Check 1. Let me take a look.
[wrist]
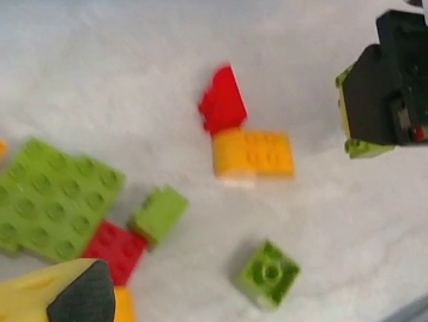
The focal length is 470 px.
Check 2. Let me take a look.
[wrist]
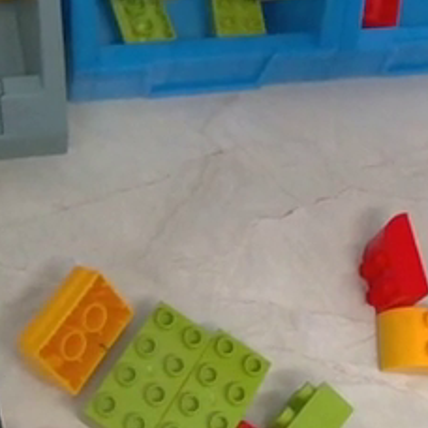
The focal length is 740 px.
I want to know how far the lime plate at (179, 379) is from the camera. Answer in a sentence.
Seen from the camera, the lime plate at (179, 379) lies at a depth of 34.4cm.
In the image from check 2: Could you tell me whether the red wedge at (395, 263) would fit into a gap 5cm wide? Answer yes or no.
Yes.
